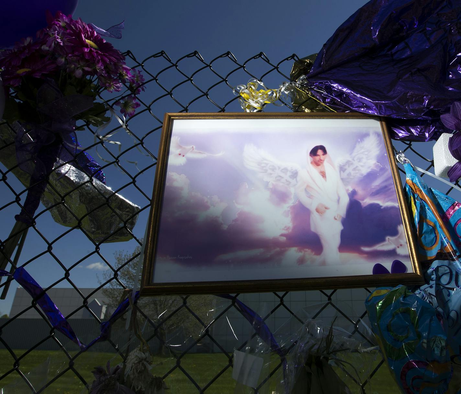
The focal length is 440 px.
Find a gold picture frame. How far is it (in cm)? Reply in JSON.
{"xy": [256, 283], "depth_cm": 69.9}
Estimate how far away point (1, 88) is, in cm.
83.4
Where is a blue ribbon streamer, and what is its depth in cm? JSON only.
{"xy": [110, 30], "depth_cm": 94.2}
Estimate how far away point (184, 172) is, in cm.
80.5
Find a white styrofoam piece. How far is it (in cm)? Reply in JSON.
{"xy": [443, 156], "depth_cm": 81.8}
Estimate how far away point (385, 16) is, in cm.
85.7
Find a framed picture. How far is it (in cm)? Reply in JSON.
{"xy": [275, 204], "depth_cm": 77.5}
